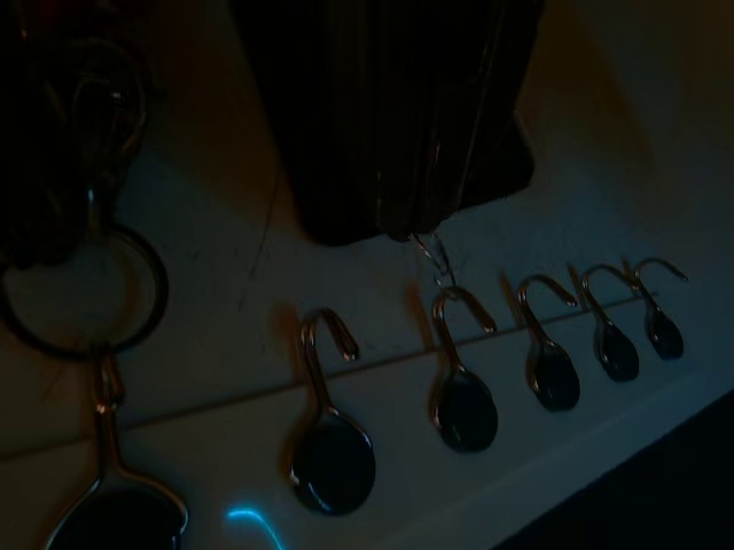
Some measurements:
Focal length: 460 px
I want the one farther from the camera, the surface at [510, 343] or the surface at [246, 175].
the surface at [510, 343]
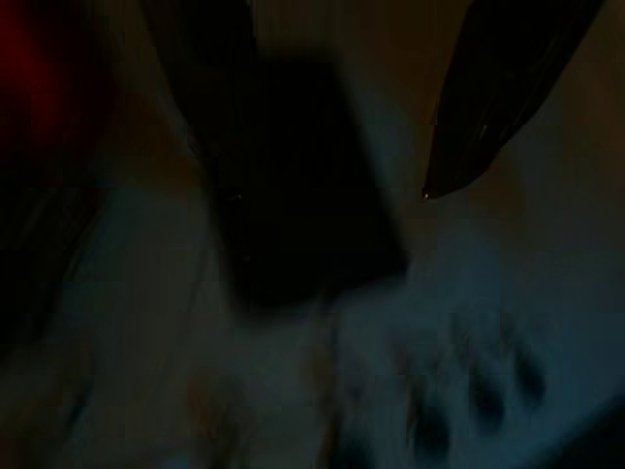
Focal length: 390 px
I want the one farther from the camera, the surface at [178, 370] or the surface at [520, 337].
the surface at [520, 337]
